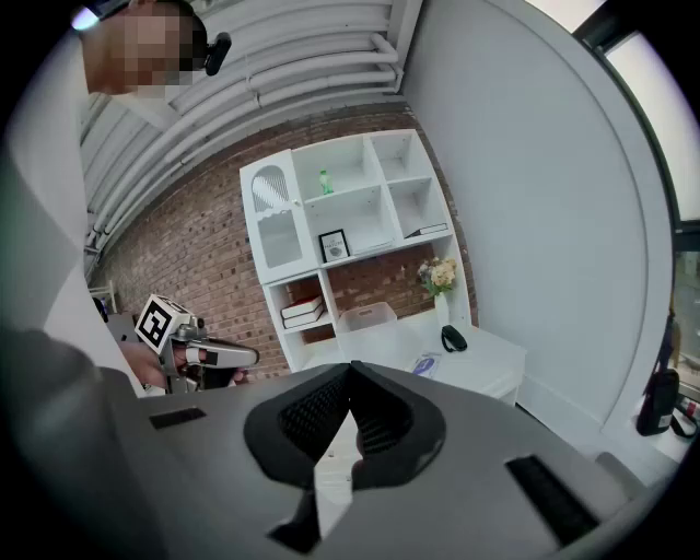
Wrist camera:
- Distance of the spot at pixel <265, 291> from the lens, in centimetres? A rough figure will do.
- ~75 cm
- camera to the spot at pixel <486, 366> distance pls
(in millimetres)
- ~468 mm
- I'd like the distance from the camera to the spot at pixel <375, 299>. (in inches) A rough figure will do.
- ~42 in
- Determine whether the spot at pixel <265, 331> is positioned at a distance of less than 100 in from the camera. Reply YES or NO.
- YES
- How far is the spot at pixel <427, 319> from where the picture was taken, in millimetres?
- ~1000 mm
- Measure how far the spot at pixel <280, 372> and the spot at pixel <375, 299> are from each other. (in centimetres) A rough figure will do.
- ~90 cm
